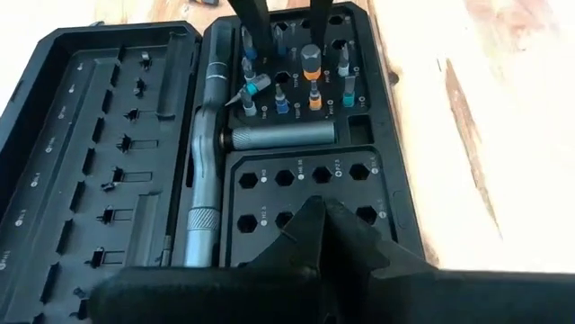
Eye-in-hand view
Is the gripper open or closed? Open
In terms of distance to the camera, which is greater: the tool case located at 269,154 or the point at 296,18? The point at 296,18 is the farther one.
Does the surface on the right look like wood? Yes
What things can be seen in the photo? Open black tool case, screwdriver bits, grey tool handle, ridged metal cylinder, wooden surface, black gripper
